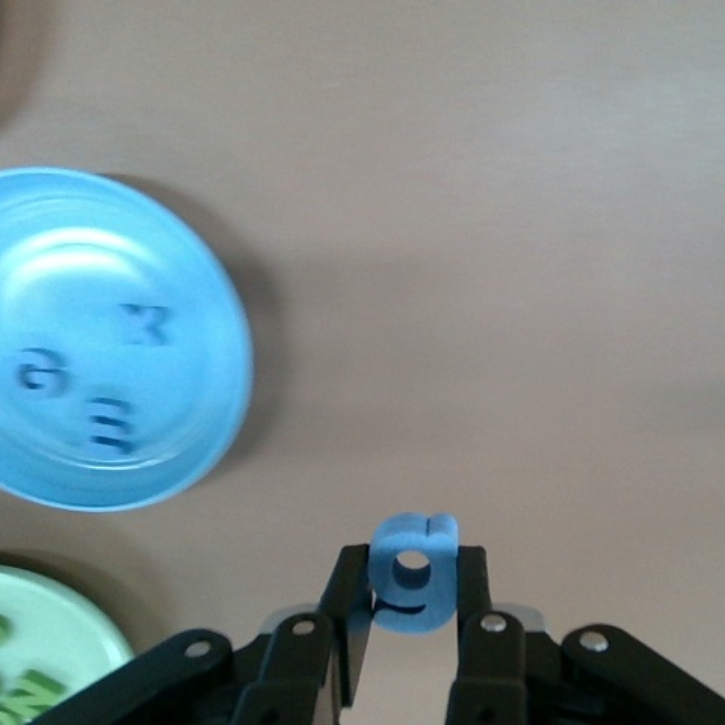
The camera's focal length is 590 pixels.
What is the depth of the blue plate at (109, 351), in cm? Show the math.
Actual size ≈ 19.3 cm
Edges: (107, 180), (107, 509)
Size in pixels = 509 − 180 = 329 px
Depth = focal length × actual size ÷ size in pixels = 590 × 19.3 ÷ 329 = 34.6 cm
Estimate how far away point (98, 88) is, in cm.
31.2
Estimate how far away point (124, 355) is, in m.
0.35
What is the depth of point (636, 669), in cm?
10.0
